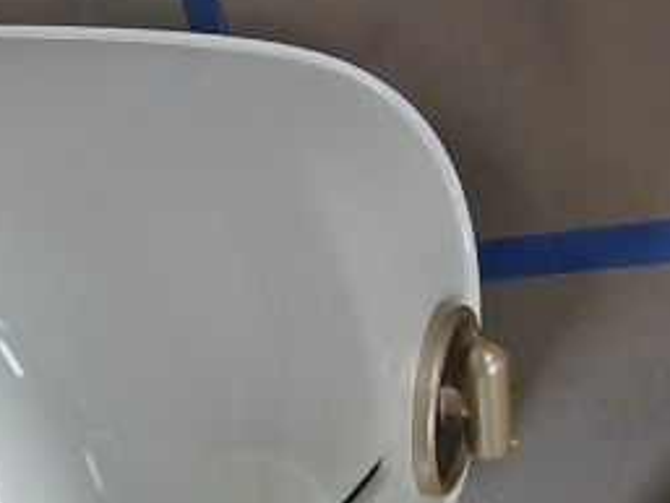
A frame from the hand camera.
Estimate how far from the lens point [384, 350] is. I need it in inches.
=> About 8.6 inches
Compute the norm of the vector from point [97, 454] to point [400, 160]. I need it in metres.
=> About 0.118 metres
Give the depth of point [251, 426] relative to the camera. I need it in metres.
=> About 0.175 metres
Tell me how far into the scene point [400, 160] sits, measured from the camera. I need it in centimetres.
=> About 24.9 centimetres
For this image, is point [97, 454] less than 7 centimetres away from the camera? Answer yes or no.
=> No
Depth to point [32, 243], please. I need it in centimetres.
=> About 15.8 centimetres
